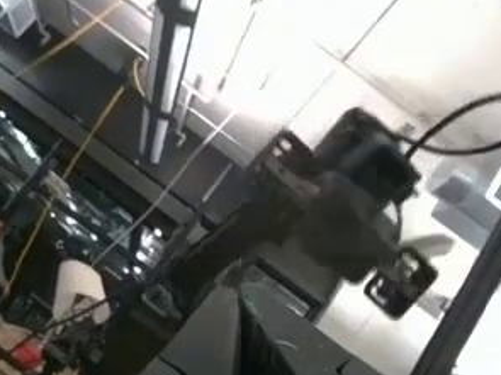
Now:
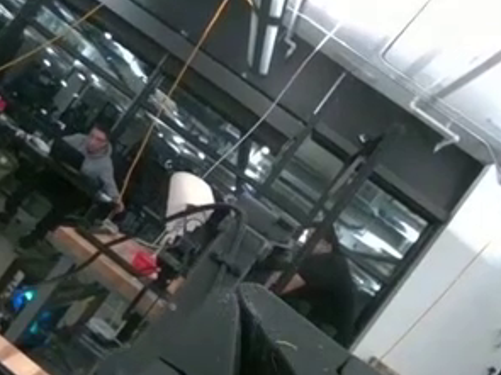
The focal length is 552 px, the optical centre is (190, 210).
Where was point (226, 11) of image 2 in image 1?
[120, 101]
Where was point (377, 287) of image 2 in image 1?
hidden
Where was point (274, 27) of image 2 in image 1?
[164, 121]
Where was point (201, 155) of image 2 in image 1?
[93, 236]
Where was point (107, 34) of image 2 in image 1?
[1, 113]
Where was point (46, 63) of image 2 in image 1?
out of view
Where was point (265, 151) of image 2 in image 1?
[158, 234]
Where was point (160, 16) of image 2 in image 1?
[55, 102]
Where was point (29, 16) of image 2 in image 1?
out of view
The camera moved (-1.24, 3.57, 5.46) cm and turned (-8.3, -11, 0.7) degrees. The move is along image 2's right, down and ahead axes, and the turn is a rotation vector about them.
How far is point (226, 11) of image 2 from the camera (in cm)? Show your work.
Same point in image 1: (120, 101)
Lens distortion: small
With the camera's turn undone = (120, 101) rotated by (8.3, 11, -0.7) degrees = (224, 16)
Parallax in y = 16 − 11 = 5 px, too small to triangulate
Depth ≈ 460.7 cm
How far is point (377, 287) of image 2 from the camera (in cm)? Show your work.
Same point in image 1: hidden, so can't triangulate
Depth ≈ 452.1 cm
